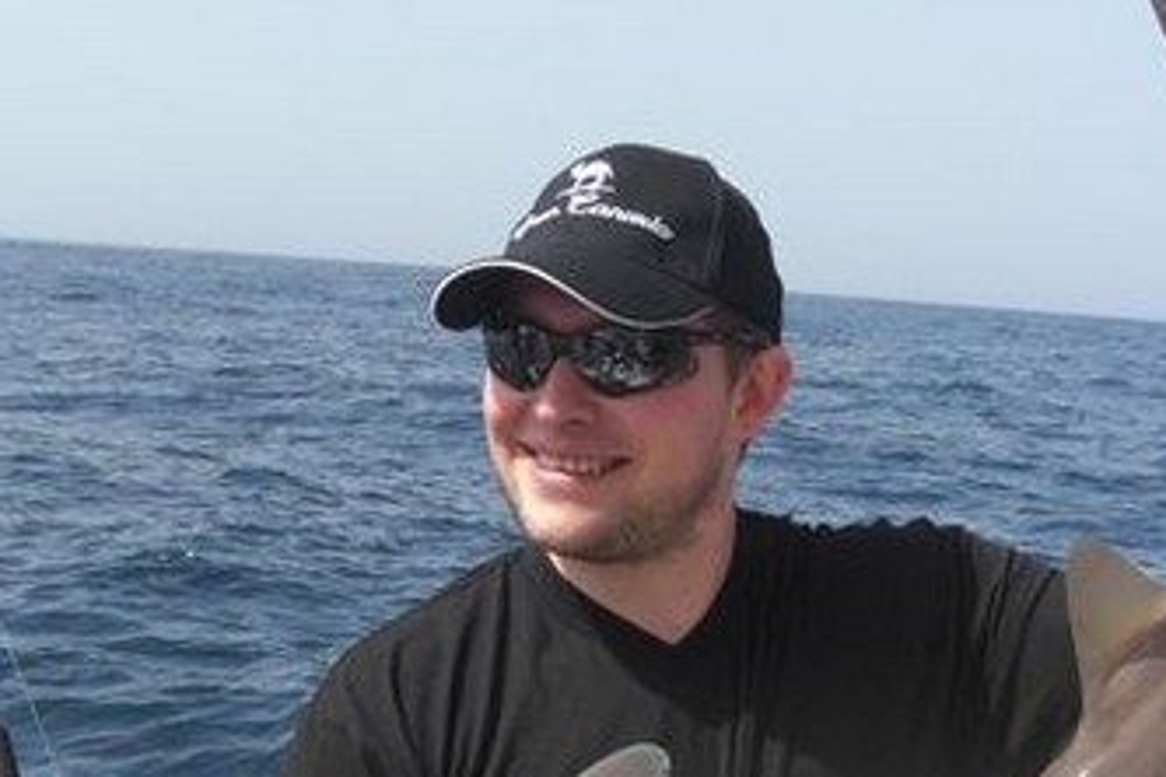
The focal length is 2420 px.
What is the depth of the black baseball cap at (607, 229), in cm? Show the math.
Opposite edges: (432, 293), (784, 304)
Real size ≈ 20.9 cm
Apparent size = sqrt((784 - 432)^2 + (304 - 293)^2) = 352 px
Distance = focal length * real size / apparent size = 2420 * 20.9 / 352 = 143.7 cm
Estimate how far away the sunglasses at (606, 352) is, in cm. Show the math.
Opposite edges: (482, 334), (766, 347)
Real size ≈ 16.7 cm
Apparent size = sqrt((766 - 482)^2 + (347 - 334)^2) = 284 px
Distance = focal length * real size / apparent size = 2420 * 16.7 / 284 = 142.3 cm
